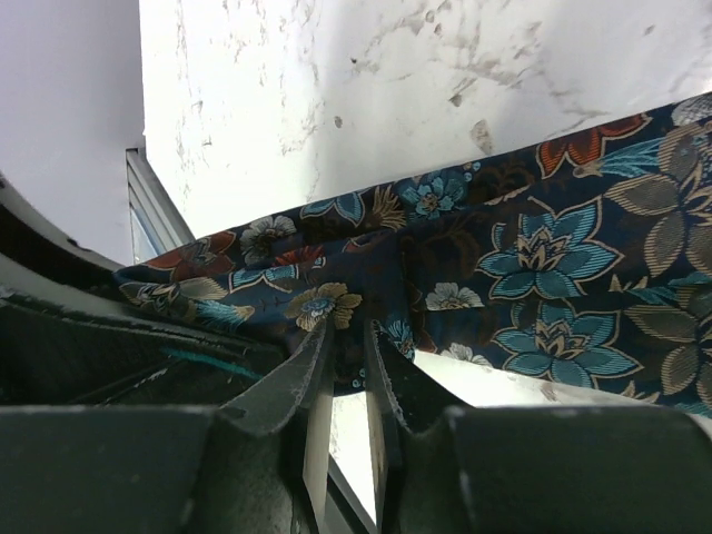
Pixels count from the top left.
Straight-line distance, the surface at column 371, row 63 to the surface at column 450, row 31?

1.5 inches

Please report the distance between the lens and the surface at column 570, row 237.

4.3 inches

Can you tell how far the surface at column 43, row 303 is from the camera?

4.4 inches

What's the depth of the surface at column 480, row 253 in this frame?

5.2 inches

